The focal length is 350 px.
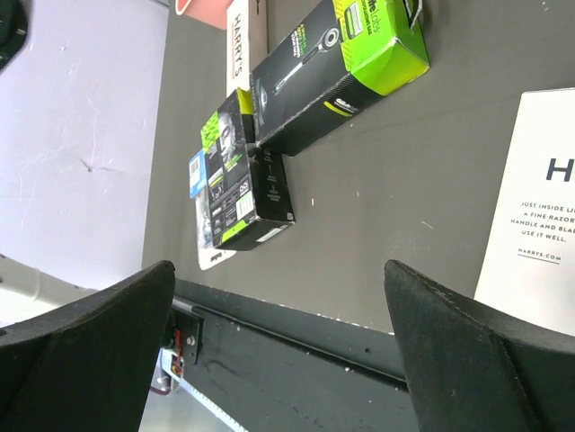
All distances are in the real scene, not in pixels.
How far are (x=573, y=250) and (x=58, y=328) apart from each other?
0.224 m

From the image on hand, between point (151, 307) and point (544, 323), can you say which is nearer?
point (151, 307)

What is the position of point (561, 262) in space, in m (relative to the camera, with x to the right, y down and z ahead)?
(0.144, 0.023, 0.183)

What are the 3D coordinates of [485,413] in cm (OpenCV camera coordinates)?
(4.3, 4.2, 7.5)

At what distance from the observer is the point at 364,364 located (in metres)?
0.330

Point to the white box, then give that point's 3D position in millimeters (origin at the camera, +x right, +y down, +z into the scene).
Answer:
(539, 207), at (140, -6, 194)

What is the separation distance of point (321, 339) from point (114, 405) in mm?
303

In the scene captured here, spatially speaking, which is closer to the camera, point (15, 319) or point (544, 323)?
point (544, 323)

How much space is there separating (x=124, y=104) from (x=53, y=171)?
0.749 ft

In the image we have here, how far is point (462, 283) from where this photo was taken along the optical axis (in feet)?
0.839

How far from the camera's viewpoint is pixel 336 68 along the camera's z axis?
30.6cm

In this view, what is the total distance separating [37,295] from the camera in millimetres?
412

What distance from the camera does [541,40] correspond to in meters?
0.233

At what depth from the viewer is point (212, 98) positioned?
1.996 feet

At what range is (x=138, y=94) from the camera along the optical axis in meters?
0.877

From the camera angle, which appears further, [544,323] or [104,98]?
[104,98]

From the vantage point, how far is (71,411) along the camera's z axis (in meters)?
0.077

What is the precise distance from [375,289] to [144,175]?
0.740m
